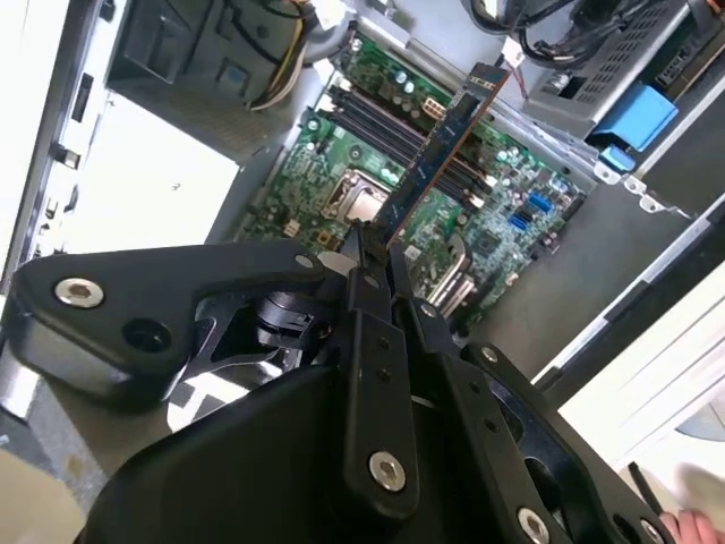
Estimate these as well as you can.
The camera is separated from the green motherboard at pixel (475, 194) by 38.9 cm.
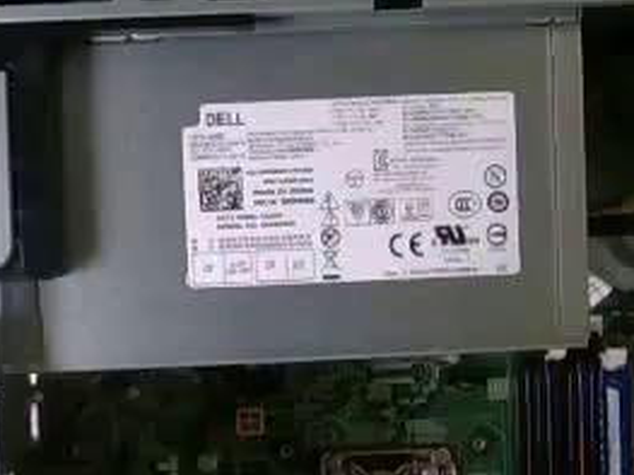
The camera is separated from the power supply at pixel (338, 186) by 22.4 cm.
